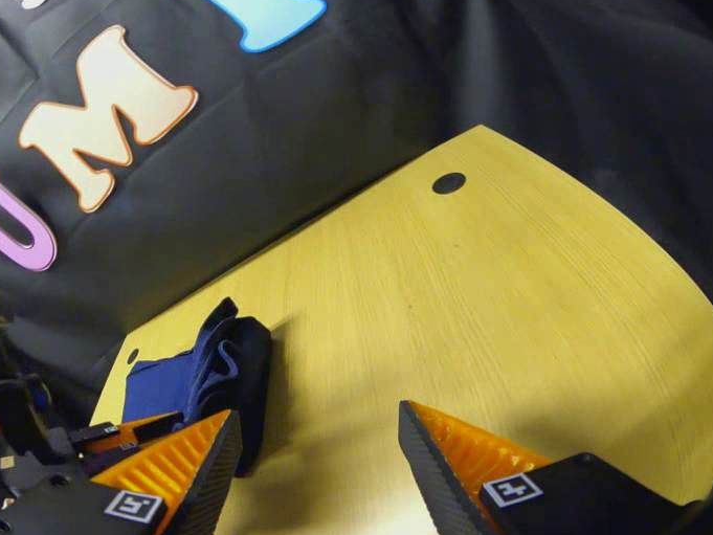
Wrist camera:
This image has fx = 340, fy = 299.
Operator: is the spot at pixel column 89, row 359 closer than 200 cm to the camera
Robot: yes
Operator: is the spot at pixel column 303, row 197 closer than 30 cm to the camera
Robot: no
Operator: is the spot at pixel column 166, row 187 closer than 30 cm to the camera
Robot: no
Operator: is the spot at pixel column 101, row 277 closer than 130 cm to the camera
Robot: yes
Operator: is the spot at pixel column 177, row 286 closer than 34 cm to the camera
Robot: no
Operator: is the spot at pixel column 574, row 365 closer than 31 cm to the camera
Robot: yes
